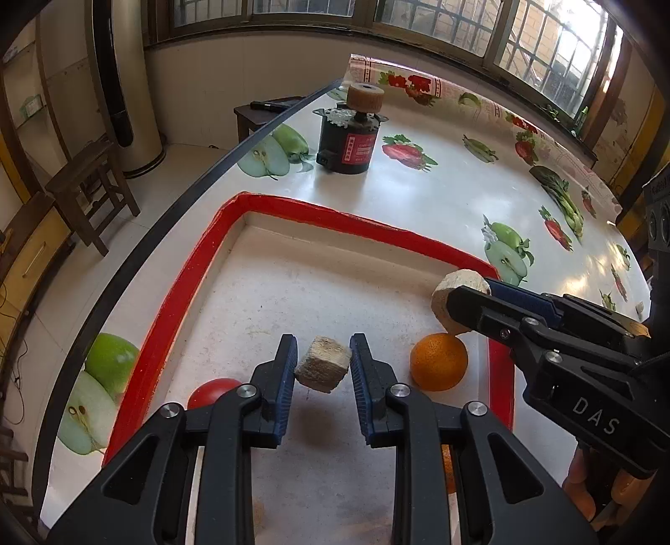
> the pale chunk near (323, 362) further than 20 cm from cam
No.
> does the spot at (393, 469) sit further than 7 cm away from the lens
Yes.
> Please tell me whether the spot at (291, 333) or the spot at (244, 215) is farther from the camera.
The spot at (244, 215).
